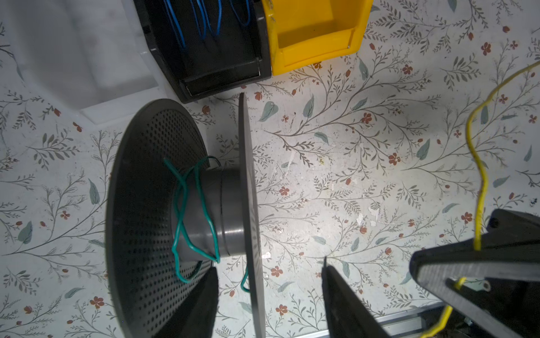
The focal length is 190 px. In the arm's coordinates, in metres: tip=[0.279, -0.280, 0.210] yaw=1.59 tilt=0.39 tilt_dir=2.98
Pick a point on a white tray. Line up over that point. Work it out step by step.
White tray: pixel (87, 58)
Spot straight below the gripper: (258, 193)
Error right in the picture ≈ -0.228 m
Error up in the picture ≈ 0.174 m
Picture right, in the arm's axes = (cos(yaw), sin(yaw)) = (cos(1.59), sin(1.59)) = (-0.019, 1.000)
Picture up, in the arm's axes = (-sin(yaw), cos(yaw)) = (-1.000, -0.019)
Move = error right × picture right + error up × picture up = -0.228 × (-0.019, 1.000) + 0.174 × (-1.000, -0.019) = (-0.170, -0.231) m
Target = tip + move = (0.279, -0.280) + (-0.170, -0.231) = (0.109, -0.511) m
Distance to move = √((-0.170)² + (-0.231)²) = 0.287 m
Lined up to begin with (within 0.02 m)? 0.287 ≥ 0.02, so no
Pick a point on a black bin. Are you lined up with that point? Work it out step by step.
Black bin: pixel (210, 44)
Spot straight below the gripper: (258, 193)
Error right in the picture ≈ -0.065 m
Error up in the picture ≈ 0.197 m
Picture right, in the arm's axes = (cos(yaw), sin(yaw)) = (cos(1.59), sin(1.59)) = (-0.019, 1.000)
Picture up, in the arm's axes = (-sin(yaw), cos(yaw)) = (-1.000, -0.019)
Move = error right × picture right + error up × picture up = -0.065 × (-0.019, 1.000) + 0.197 × (-1.000, -0.019) = (-0.196, -0.069) m
Target = tip + move = (0.279, -0.280) + (-0.196, -0.069) = (0.083, -0.349) m
Distance to move = √((-0.196)² + (-0.069)²) = 0.208 m
Lined up (within 0.02 m)? 0.208 ≥ 0.02, so no
